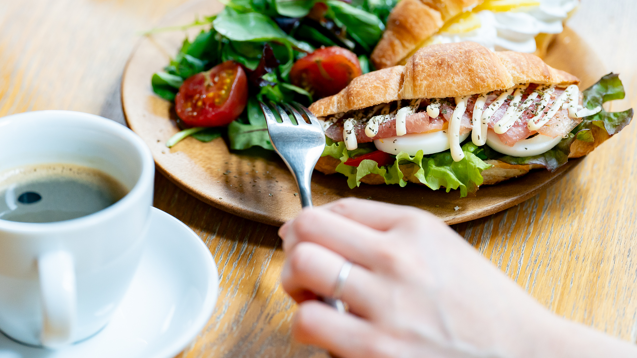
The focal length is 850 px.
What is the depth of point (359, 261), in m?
0.30
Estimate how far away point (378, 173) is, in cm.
40.5
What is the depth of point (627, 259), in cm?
38.7
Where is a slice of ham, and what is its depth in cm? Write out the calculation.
Pixel: (467, 117)
Edge pixels: (325, 132), (576, 120)
Size in the image = sqrt((576 - 325)^2 + (132 - 120)^2) = 251 px
True size: about 12.3 cm
Depth = focal length * true size / size in the image = 850 * 12.3 / 251 = 41.7 cm
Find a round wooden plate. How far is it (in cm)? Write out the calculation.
Pixel: (266, 169)
Edge pixels: (128, 126), (580, 159)
Size in the image = sqrt((580 - 128)^2 + (159 - 126)^2) = 453 px
True size: about 22.1 cm
Depth = focal length * true size / size in the image = 850 * 22.1 / 453 = 41.5 cm
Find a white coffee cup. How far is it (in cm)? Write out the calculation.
Pixel: (56, 252)
Edge pixels: (49, 111), (49, 347)
Size in the image = 347 - 111 = 236 px
True size: about 8.4 cm
Depth = focal length * true size / size in the image = 850 * 8.4 / 236 = 30.3 cm
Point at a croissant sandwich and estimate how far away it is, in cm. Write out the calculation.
Pixel: (464, 120)
Edge pixels: (325, 130), (630, 109)
Size in the image = sqrt((630 - 325)^2 + (130 - 109)^2) = 306 px
True size: about 15.1 cm
Depth = focal length * true size / size in the image = 850 * 15.1 / 306 = 41.9 cm
